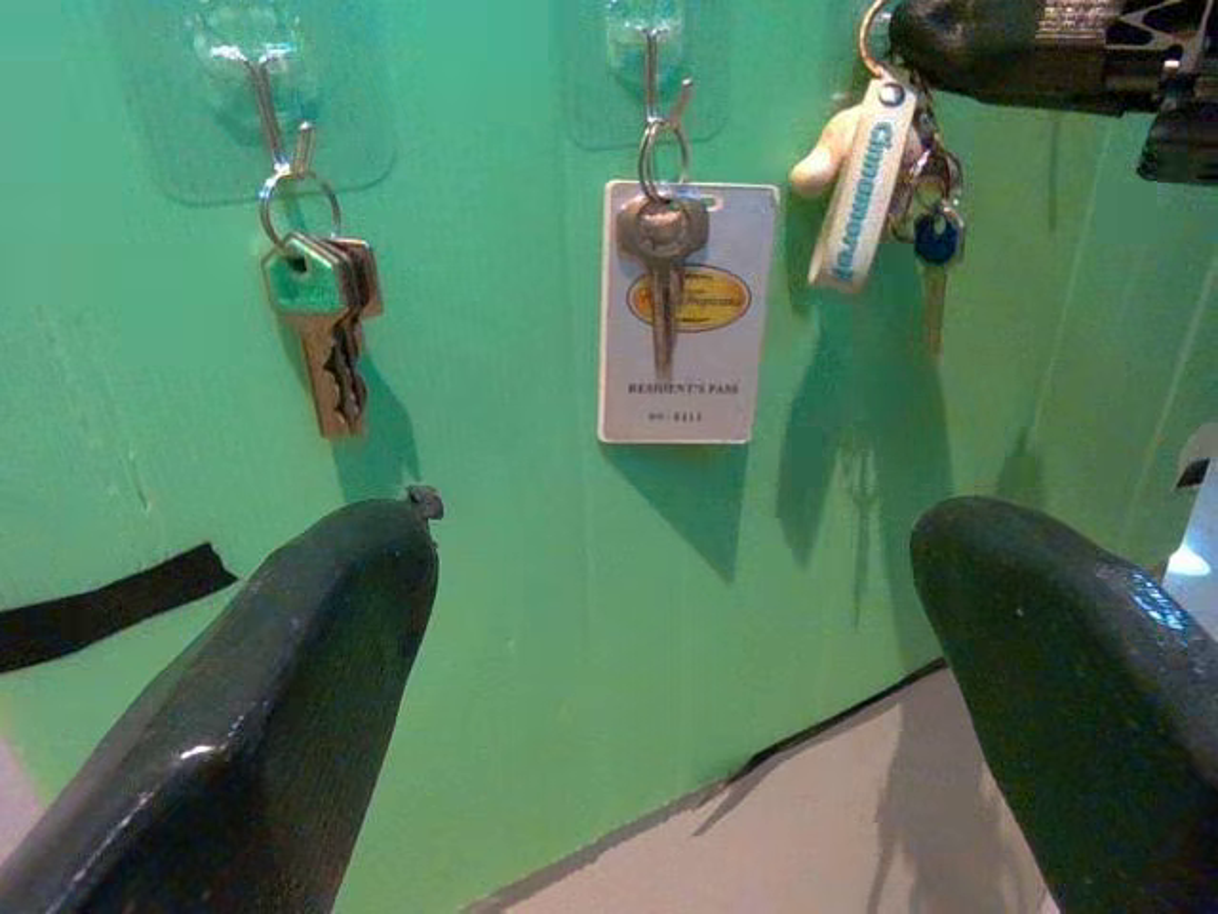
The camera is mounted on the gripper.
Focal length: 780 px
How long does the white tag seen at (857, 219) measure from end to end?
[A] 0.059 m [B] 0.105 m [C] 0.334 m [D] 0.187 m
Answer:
A
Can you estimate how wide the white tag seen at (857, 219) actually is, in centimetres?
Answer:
1.6 cm
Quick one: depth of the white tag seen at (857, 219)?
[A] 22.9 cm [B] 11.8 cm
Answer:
A
